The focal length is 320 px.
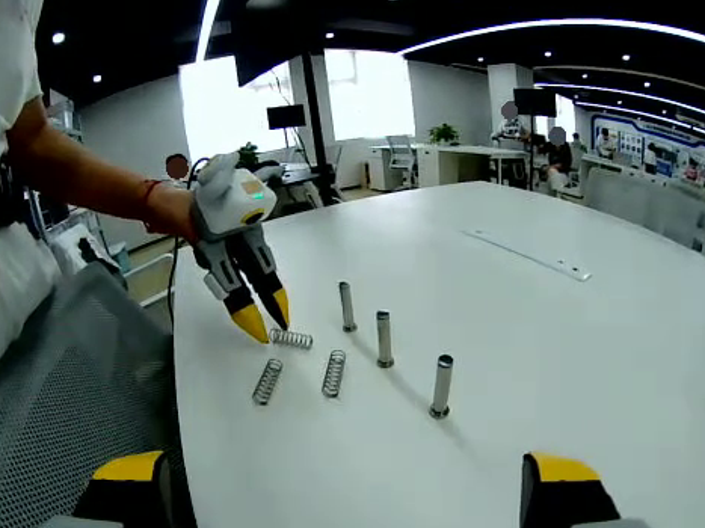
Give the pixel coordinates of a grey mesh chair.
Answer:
(58, 391)

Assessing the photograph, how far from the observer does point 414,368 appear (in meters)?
0.29

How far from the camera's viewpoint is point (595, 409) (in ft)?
0.66

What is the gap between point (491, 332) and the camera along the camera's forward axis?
327 mm

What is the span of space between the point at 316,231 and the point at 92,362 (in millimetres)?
563

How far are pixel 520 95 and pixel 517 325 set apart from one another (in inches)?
152.01

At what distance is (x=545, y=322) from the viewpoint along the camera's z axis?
1.086 ft

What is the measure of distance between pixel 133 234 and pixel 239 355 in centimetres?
464.1

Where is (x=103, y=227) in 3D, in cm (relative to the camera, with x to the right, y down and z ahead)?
(-352.9, -68.2, 352.2)

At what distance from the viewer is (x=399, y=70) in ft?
16.11

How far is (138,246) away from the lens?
390.1cm

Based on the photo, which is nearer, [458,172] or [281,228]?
[281,228]

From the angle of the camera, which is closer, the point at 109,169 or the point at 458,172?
the point at 109,169

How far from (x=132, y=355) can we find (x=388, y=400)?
295mm

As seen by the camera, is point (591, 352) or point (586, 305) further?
point (586, 305)

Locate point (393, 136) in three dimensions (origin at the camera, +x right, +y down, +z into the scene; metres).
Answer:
(0.601, -1.922, 4.477)

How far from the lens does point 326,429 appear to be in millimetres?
232

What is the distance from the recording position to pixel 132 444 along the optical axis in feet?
0.66
